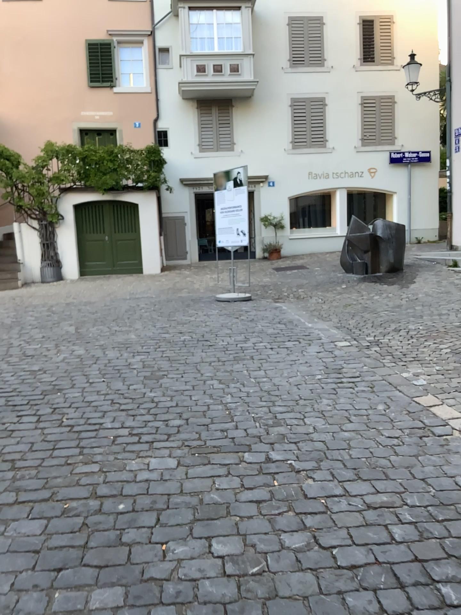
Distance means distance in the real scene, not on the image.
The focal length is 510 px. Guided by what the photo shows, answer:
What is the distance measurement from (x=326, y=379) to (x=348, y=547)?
2179 mm

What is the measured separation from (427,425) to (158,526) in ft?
5.99

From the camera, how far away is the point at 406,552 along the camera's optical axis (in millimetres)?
2008

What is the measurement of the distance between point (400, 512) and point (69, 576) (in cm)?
141

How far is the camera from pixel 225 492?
248cm

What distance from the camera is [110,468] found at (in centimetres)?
276

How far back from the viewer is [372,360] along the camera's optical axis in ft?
15.3

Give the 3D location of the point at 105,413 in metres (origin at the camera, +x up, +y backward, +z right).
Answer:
(-0.78, -3.59, -0.86)

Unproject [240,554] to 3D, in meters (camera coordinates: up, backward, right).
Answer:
(-0.99, -2.01, 0.04)

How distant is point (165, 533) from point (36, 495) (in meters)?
0.76

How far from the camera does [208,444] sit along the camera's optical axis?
3027 millimetres

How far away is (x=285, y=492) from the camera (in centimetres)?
246

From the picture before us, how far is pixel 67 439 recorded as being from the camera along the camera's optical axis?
315 centimetres

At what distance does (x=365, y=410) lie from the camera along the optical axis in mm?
3463

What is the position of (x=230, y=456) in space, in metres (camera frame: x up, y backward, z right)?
(-0.86, -2.86, 0.01)

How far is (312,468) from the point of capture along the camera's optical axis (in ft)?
8.84
